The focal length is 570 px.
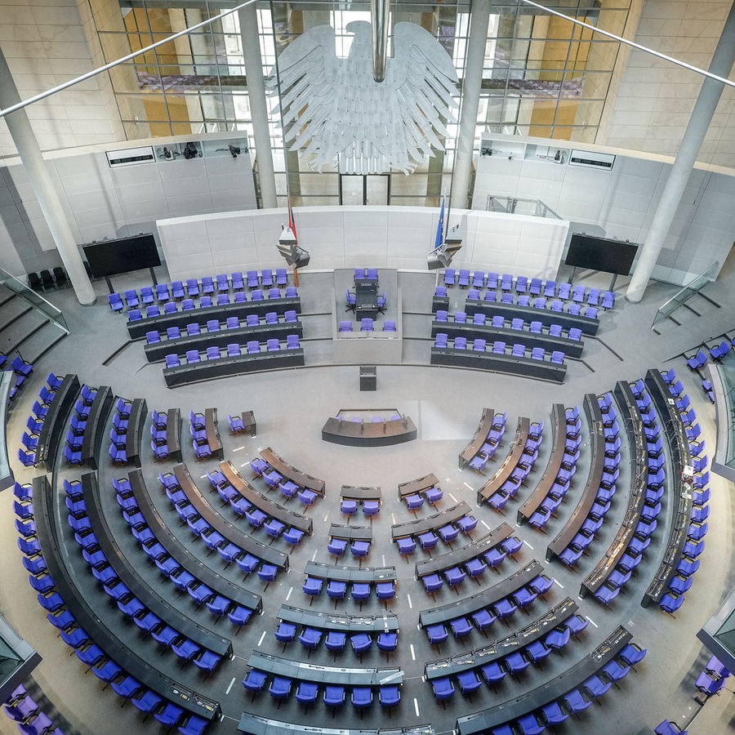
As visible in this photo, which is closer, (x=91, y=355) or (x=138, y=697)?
(x=138, y=697)

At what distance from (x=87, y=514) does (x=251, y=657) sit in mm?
5357

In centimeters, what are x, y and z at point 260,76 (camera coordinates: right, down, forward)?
(-367, -995, 1944)

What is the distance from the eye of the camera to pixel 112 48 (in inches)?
836

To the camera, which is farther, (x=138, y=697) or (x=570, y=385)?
(x=570, y=385)

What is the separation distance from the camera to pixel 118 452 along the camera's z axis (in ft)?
49.0

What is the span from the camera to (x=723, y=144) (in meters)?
21.3

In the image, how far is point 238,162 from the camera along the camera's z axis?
22359mm

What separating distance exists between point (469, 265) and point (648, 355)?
725 centimetres

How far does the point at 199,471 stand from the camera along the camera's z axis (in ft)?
50.3

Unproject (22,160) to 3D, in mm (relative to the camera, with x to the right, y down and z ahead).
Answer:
(-10217, -6130, 16844)

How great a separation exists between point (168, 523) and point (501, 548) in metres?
8.02

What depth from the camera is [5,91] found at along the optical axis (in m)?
15.9

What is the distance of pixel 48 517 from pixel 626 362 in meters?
17.0

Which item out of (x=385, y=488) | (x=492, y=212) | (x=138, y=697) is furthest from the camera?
(x=492, y=212)

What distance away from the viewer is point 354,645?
37.1ft

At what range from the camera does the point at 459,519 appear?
45.4 feet

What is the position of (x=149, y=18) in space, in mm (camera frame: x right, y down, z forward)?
(-8125, -12985, 21156)

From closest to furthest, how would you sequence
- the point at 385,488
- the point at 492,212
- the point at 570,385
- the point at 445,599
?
1. the point at 445,599
2. the point at 385,488
3. the point at 570,385
4. the point at 492,212

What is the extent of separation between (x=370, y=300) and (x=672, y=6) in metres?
14.4

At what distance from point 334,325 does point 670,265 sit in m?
13.1

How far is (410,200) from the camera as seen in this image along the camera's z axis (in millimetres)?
25781

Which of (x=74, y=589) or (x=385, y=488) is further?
(x=385, y=488)
